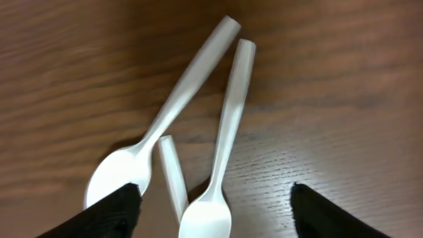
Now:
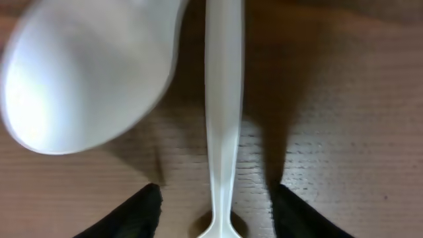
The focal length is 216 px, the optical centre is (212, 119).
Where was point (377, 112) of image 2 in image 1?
[245, 178]
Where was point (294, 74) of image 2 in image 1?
[201, 168]
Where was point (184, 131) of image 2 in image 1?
[162, 202]
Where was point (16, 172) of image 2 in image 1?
out of view
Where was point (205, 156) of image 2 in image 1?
[174, 214]
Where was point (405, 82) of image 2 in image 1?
[248, 163]
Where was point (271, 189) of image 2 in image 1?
on the gripper
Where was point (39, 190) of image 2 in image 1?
out of view
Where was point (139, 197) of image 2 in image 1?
on the gripper
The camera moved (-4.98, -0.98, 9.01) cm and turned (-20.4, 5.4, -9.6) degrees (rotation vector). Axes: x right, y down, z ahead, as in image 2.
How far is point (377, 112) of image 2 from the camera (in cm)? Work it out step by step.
Same point in image 1: (245, 178)
Lens distortion: small
With the camera's turn undone = (245, 178) rotated by (20.4, -5.4, 9.6) degrees = (220, 103)
Parallax in x = 220 - 377 = -157 px
Pixels from centre = 220 - 212 = 8 px
Depth = (focal length · move right - pixels from centre · move ahead) / parallax = (216 · (-4.98) - 8 · 9.01) / (-157) = (-1075.68 - 72.08) / (-157) = -1147.76 / (-157) = 7.3 cm
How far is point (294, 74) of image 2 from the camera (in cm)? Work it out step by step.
Same point in image 1: (201, 168)
Lens distortion: small
With the camera's turn undone = (201, 168) rotated by (20.4, -5.4, 9.6) degrees = (179, 86)
Parallax in x = 179 - 294 = -115 px
Pixels from centre = 179 - 212 = -33 px
Depth = (focal length · move right - pixels from centre · move ahead) / parallax = (216 · (-4.98) - (-33) · 9.01) / (-115) = (-1075.68 - (-297.33)) / (-115) = -778.35 / (-115) = 6.8 cm
